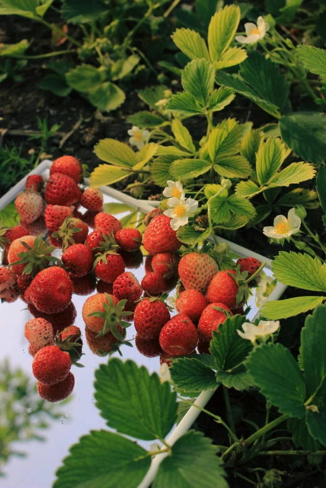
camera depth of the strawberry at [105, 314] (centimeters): 56.7
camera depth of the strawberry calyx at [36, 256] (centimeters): 59.9
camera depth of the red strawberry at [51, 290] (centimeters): 58.5
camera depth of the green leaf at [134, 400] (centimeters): 46.3
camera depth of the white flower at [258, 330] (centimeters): 49.8
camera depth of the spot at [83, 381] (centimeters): 57.9
